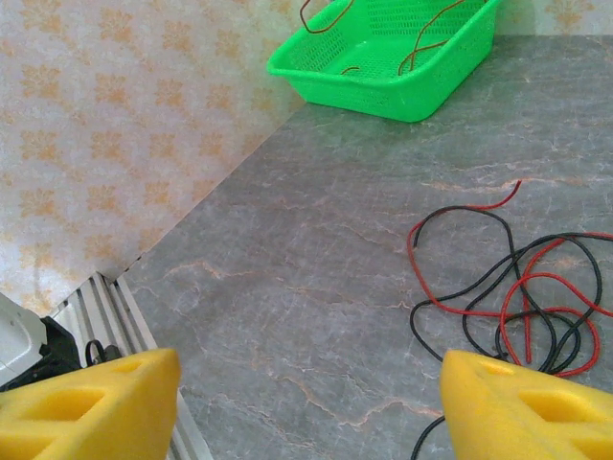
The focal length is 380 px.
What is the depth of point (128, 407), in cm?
6.9
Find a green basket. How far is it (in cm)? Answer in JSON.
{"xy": [374, 37], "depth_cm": 75.7}
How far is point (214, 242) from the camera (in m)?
0.593
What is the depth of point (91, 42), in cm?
57.1
